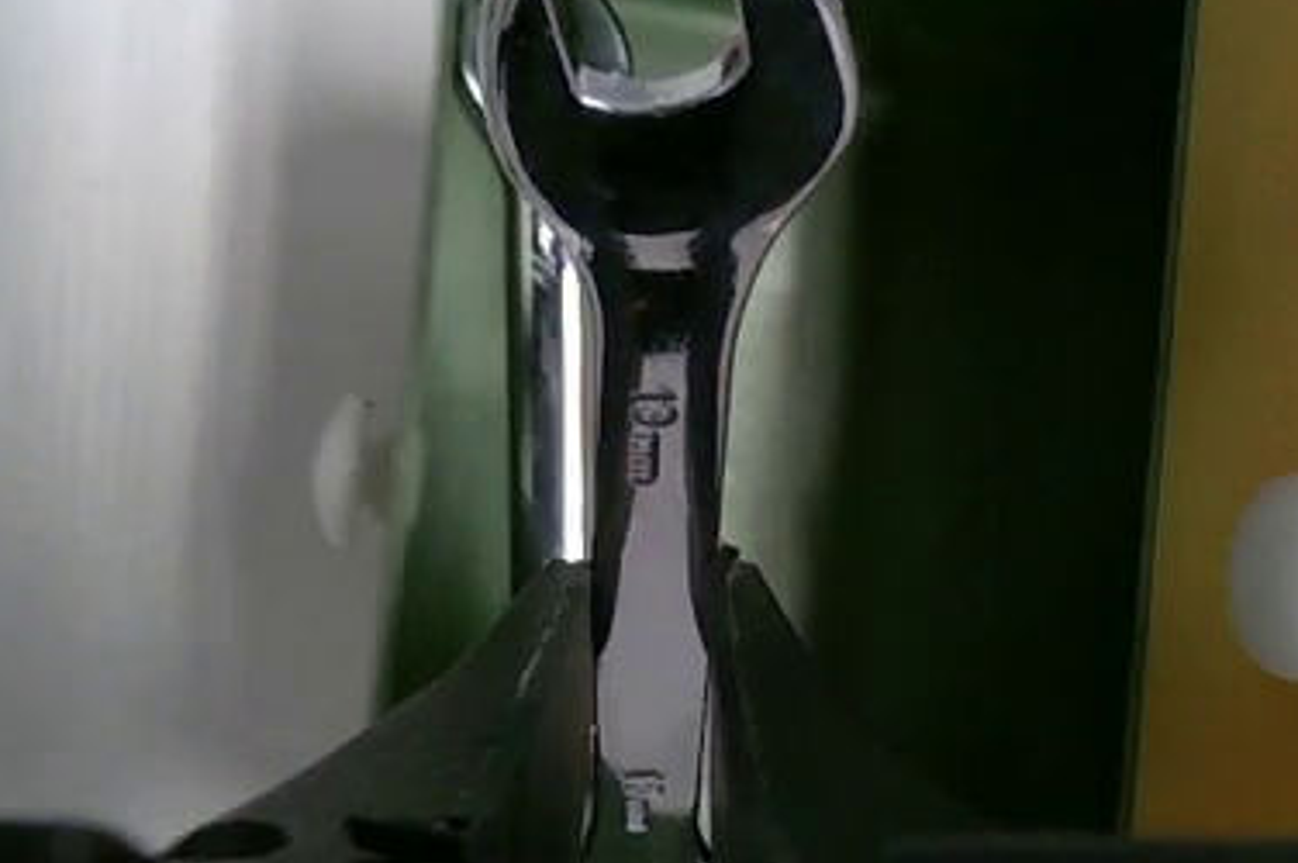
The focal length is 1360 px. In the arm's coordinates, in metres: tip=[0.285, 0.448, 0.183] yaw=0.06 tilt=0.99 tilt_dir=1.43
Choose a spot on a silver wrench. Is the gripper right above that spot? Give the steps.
Silver wrench: pixel (664, 181)
Where the gripper would land: (651, 592)
Gap right in the image ~ -0.010 m
Gap up in the image ~ 0.035 m
Image right, in the arm's axes = (cos(yaw), sin(yaw)) = (cos(0.06), sin(0.06)) = (0.998, 0.060)
Image up, in the arm's axes = (-sin(yaw), cos(yaw)) = (-0.060, 0.998)
Move = gap right * image right + gap up * image up = -0.010 * (0.998, 0.060) + 0.035 * (-0.060, 0.998) = (-0.012, 0.034) m
Goal = tip + move = (0.285, 0.448) + (-0.012, 0.034) = (0.273, 0.482) m
Distance to move = sqrt((-0.012)**2 + 0.034**2) = 0.036 m
Lined up (within 0.02 m)? 0.036 >= 0.02, so no
